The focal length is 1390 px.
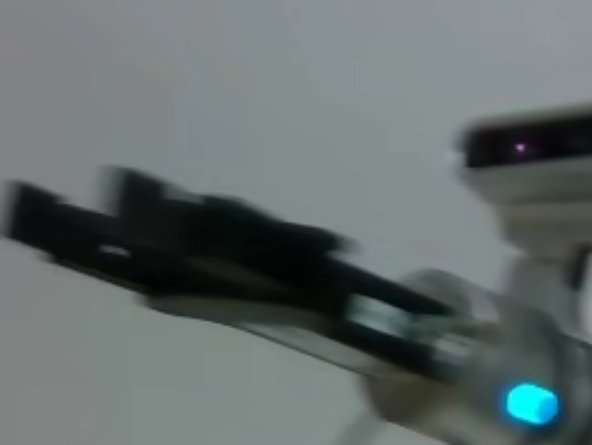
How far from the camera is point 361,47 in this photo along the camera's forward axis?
81.8 centimetres

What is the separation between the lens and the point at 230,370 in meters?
0.808

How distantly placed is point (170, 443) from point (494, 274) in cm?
20.8

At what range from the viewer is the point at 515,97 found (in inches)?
31.81

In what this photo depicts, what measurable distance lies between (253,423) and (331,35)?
22.7 cm

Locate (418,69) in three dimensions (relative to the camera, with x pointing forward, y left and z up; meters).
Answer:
(0.814, -0.068, 0.085)

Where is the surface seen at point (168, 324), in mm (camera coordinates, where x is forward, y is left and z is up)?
(813, 74, -59)

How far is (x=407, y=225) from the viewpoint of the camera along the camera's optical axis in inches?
31.75

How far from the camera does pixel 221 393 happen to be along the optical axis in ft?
2.646

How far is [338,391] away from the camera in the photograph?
0.801 metres

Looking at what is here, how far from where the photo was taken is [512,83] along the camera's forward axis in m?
0.809

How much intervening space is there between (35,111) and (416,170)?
8.92 inches

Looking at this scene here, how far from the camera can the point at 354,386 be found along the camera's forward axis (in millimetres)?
800

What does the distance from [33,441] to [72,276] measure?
102 millimetres

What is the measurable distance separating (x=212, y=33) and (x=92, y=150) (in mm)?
97

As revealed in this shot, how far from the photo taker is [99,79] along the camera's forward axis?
830 millimetres

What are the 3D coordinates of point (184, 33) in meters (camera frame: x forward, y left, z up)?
(0.828, 0.065, 0.110)
